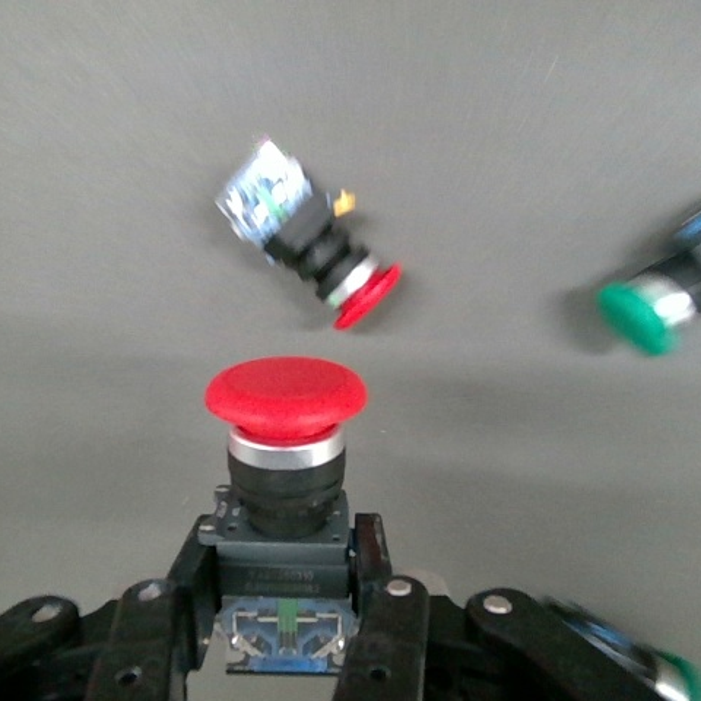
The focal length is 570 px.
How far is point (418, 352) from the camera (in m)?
0.271
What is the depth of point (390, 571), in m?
0.129
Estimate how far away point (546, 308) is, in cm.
26.6
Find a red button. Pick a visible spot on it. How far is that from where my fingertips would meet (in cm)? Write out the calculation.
Where the fingertips would meet: at (290, 570), depth ≈ 16.4 cm
Red button: at (284, 397), depth ≈ 13.7 cm
Forward = object depth - fingertip depth = 13.7 - 16.4 = -2.7 cm
Right of the fingertips ≈ 0.0 cm
Down from the fingertips ≈ -5.2 cm
Straight-line distance = sqrt(forward^2 + right^2 + down^2) = sqrt((-2.7)^2 + 0.0^2 + (-5.2)^2) = 5.9 cm
